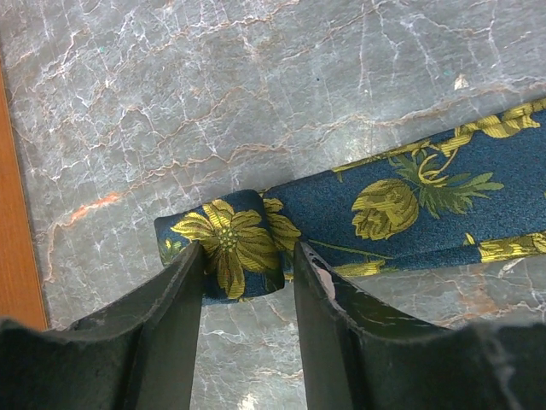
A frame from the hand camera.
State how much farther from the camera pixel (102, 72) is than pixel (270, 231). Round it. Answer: 2 inches.
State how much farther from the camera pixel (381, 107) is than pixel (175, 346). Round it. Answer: 2 inches.
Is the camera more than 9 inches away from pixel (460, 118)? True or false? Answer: False.
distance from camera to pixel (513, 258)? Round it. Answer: 5 inches.
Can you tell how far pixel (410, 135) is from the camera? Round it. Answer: 5 inches.
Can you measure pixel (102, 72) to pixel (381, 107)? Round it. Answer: 6 inches.
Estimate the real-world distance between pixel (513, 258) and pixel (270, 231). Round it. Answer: 3 inches.
